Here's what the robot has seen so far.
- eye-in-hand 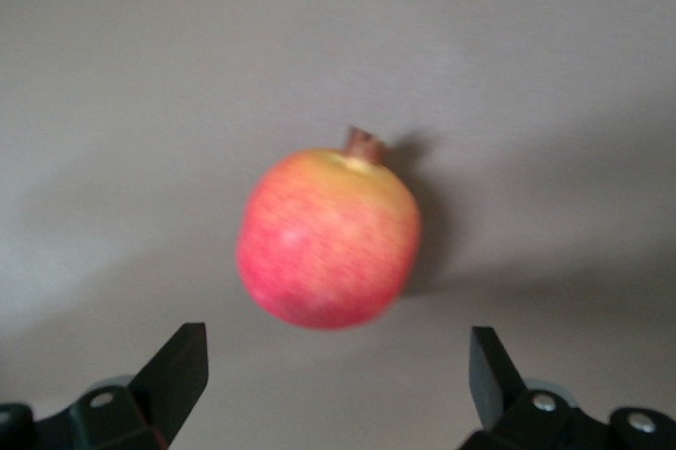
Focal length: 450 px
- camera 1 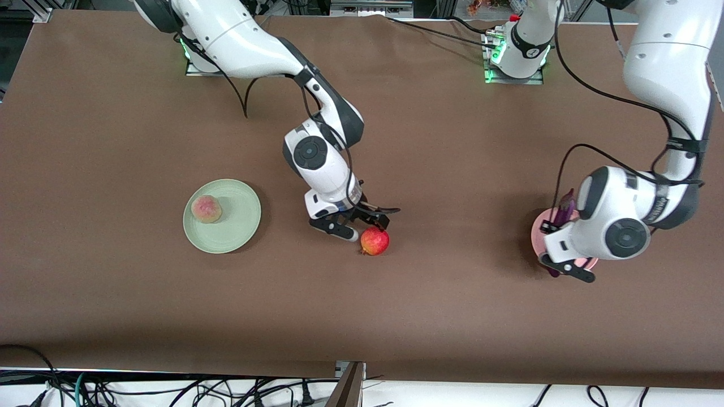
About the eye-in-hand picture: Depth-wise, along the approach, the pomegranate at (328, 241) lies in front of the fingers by 0.4 inches.
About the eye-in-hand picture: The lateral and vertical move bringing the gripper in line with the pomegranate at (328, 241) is 0.2 inches to the left and 1.3 inches up.
